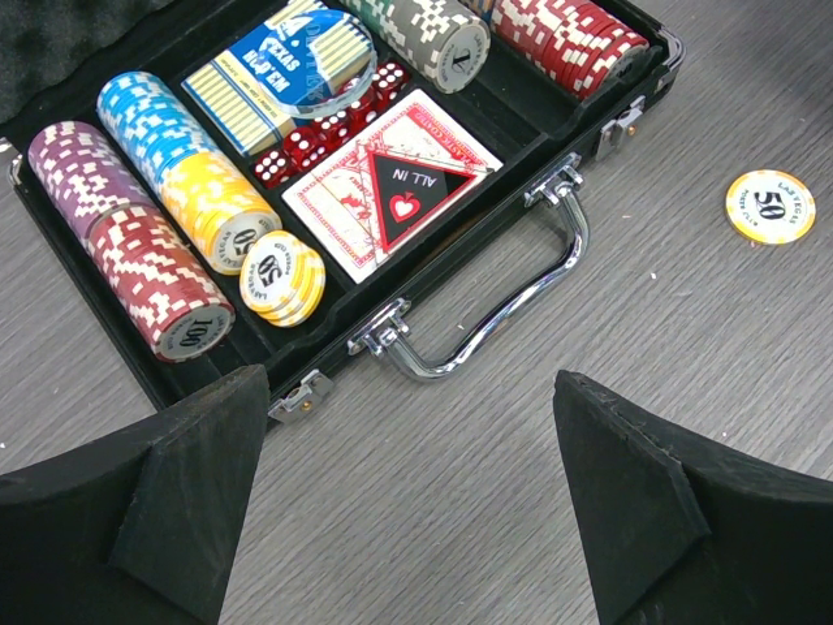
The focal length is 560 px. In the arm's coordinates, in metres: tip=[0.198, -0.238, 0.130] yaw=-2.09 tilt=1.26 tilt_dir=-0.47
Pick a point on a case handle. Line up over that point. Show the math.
Case handle: at (383, 335)
Where the gripper would land: (443, 448)
Offset right in the image ≈ -0.022 m
Offset up in the image ≈ 0.043 m
Image right, in the arm's axes = (cos(yaw), sin(yaw)) = (cos(-2.09), sin(-2.09)) = (-0.496, -0.868)
Image up, in the arm's axes = (-sin(yaw), cos(yaw)) = (0.868, -0.496)
Move = offset right × image right + offset up × image up = -0.022 × (-0.496, -0.868) + 0.043 × (0.868, -0.496) = (0.048, -0.002) m
New position = tip + move = (0.198, -0.238) + (0.048, -0.002) = (0.246, -0.240) m
Length of the move = √(0.048² + (-0.002)²) = 0.048 m
Lined up already (within 0.02 m)? 0.048 ≥ 0.02, so no
